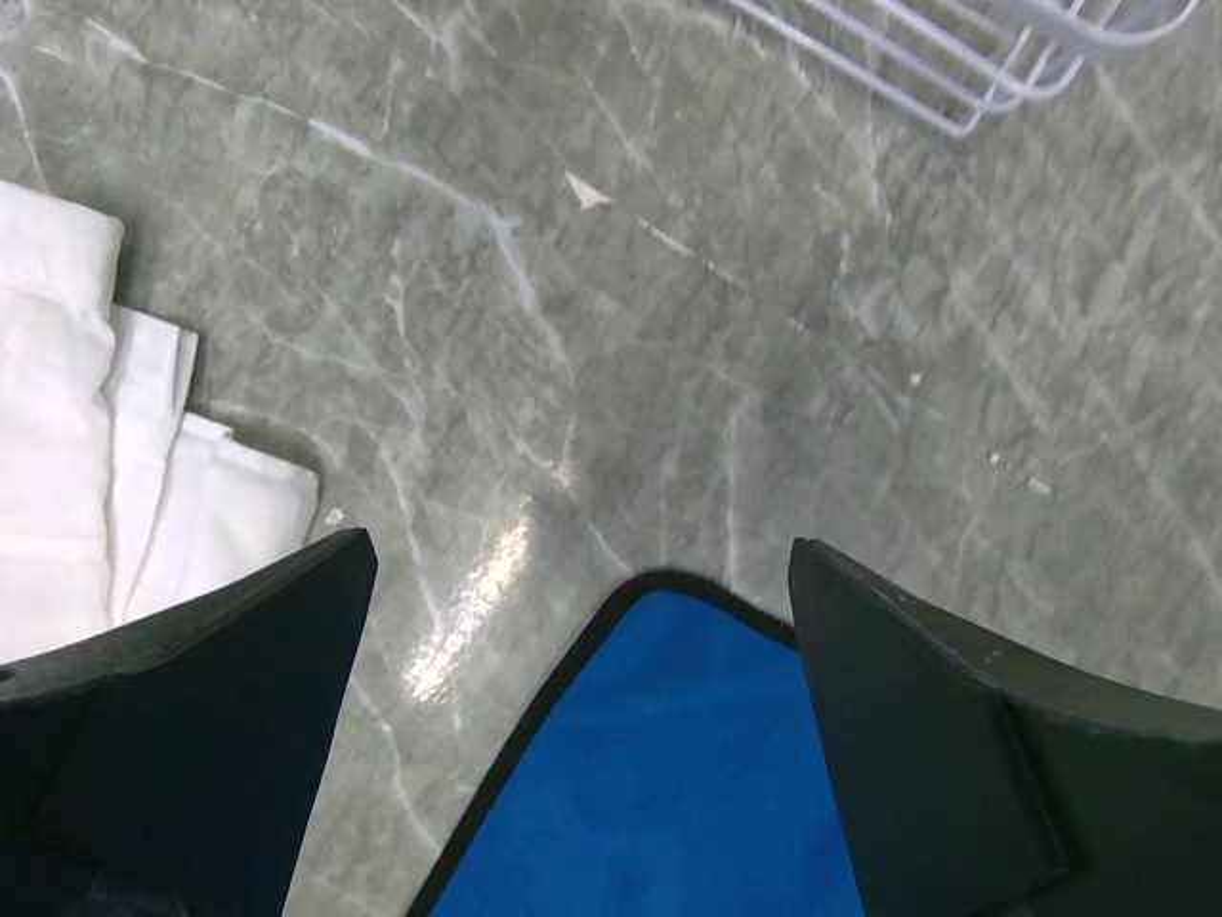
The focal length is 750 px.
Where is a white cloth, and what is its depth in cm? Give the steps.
Pixel: (155, 352)
Edge pixels: (133, 585), (155, 318)
Apparent span = √((155 - 133)² + (585 - 318)²) = 268 px
True span ≈ 11.3 cm
Distance from the camera = focal length × true span / apparent span = 750 × 11.3 / 268 = 31.6 cm
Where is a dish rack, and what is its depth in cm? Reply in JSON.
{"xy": [957, 62], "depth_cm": 31.9}
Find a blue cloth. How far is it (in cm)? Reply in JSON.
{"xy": [669, 791], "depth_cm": 31.4}
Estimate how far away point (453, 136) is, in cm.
32.3
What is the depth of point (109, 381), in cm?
31.2
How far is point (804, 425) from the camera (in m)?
0.319
